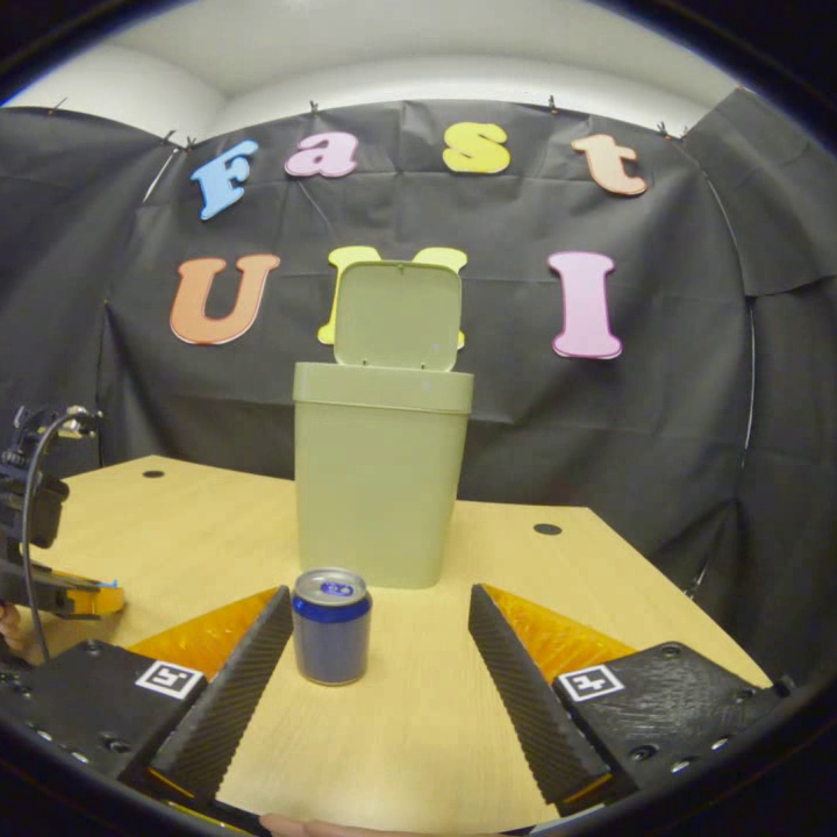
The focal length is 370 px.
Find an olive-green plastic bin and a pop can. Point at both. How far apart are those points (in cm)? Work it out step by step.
Olive-green plastic bin: pixel (386, 399), depth ≈ 37.6 cm
Pop can: pixel (329, 596), depth ≈ 24.2 cm
Offset in the image plane ≈ 17.7 cm
Depth offset = 37.6 − 24.2 = 13.4 cm
Distance = √(offset in the image plane² + depth offset²) = √(17.7² + 13.4²) = 22.2 cm
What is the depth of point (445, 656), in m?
0.296
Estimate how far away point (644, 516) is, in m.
0.708
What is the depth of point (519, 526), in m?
0.640
